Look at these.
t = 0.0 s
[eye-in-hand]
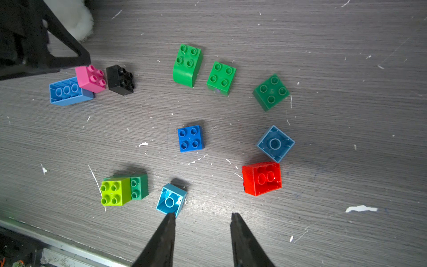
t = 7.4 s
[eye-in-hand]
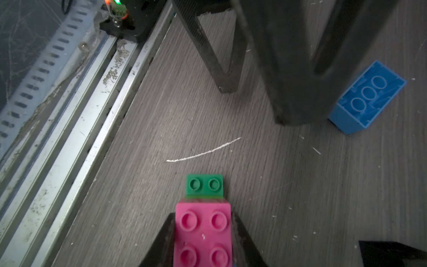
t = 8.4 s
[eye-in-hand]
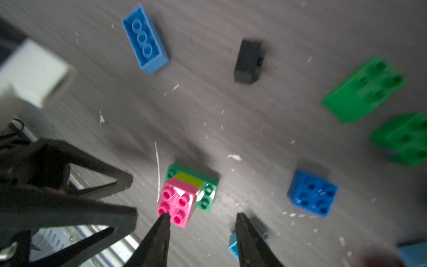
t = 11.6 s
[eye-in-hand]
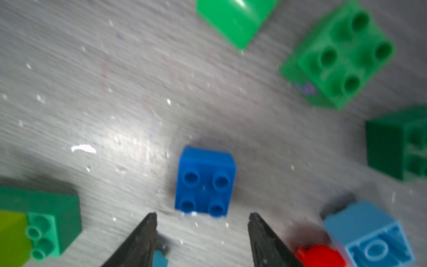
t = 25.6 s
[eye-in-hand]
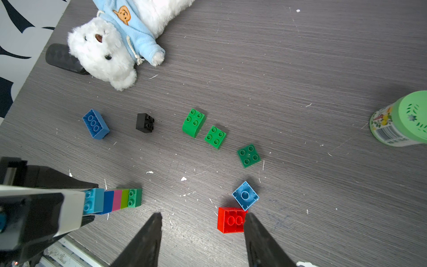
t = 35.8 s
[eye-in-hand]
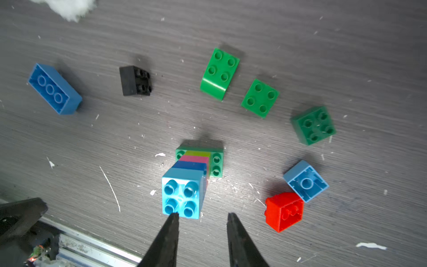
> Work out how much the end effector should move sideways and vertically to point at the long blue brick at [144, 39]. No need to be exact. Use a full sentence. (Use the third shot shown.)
The horizontal and vertical correction to target the long blue brick at [144, 39] is 8 cm left and 10 cm up.
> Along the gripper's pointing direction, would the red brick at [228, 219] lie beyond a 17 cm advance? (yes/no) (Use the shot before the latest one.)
No.
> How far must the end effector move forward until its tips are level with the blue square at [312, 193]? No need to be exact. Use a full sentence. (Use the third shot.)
The axial distance from the jaws to the blue square at [312, 193] is 4 cm.
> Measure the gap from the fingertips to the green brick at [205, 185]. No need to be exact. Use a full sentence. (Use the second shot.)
The green brick at [205, 185] is located 3 cm from the end effector's fingertips.
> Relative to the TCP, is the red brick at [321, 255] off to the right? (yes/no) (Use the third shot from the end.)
Yes.
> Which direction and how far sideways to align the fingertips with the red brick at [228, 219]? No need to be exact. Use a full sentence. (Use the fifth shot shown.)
Seen from the wrist camera, the red brick at [228, 219] is offset from the fingertips by 4 cm right.
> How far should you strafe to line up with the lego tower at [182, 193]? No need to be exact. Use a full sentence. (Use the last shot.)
To line the gripper up with the lego tower at [182, 193], it needs to move 2 cm left.
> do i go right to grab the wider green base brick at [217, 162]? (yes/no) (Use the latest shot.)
Yes.
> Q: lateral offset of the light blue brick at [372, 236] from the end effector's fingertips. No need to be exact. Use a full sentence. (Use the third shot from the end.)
The off-center distance of the light blue brick at [372, 236] from the gripper centerline is 10 cm right.
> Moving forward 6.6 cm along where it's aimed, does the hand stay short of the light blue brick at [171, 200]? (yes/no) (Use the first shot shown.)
Yes.
